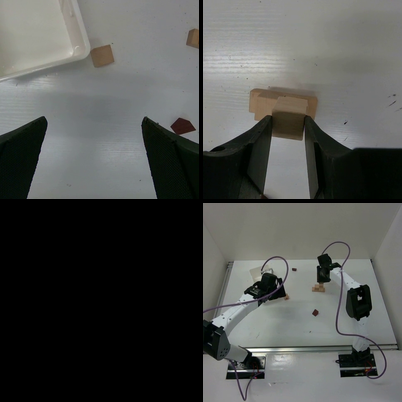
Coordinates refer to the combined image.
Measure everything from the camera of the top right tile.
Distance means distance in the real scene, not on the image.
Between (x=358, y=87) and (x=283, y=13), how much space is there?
0.135 m

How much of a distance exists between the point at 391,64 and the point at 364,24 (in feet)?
0.204

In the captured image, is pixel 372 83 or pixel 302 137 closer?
pixel 302 137

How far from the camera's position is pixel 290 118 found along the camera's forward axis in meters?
0.144

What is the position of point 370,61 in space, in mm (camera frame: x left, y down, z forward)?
(-87, -49, 212)

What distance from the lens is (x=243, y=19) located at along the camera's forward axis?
7.78 inches

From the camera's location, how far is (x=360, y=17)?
0.198 metres

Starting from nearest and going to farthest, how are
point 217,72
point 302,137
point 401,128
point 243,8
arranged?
point 302,137, point 243,8, point 217,72, point 401,128

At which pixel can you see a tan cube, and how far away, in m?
(289, 120), 0.145 m

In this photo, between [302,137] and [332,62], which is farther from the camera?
[332,62]

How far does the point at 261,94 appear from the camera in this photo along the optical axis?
0.196 m

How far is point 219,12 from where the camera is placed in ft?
0.640

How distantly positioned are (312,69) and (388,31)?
103mm

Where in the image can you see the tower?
[257, 105]

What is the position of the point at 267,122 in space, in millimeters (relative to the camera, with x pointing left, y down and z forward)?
(26, 17, 121)

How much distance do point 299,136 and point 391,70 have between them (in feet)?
0.502

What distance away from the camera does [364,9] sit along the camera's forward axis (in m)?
0.195

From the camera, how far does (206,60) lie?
0.693 feet

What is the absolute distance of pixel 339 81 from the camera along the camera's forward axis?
0.721 ft
